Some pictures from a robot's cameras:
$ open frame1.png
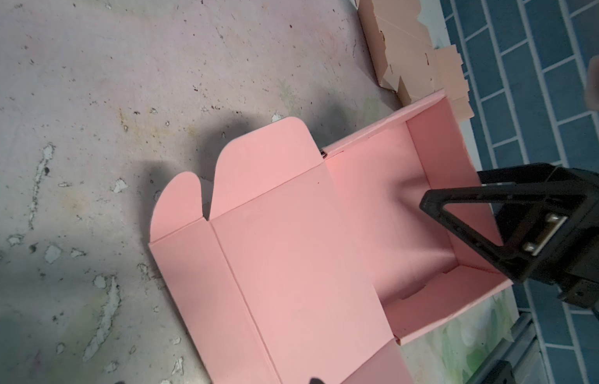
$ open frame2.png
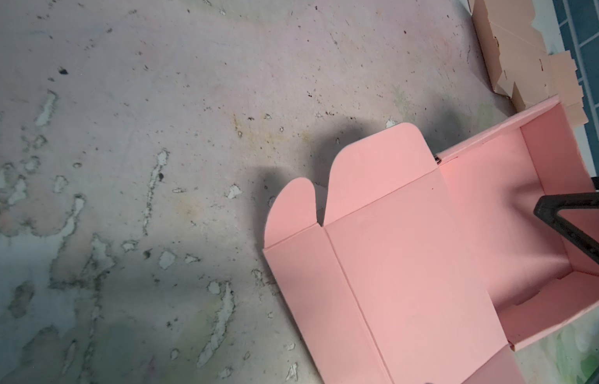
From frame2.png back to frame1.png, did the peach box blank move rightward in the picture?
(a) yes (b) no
(b)
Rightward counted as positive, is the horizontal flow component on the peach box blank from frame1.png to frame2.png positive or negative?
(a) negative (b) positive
(b)
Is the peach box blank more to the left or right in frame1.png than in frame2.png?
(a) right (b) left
(b)
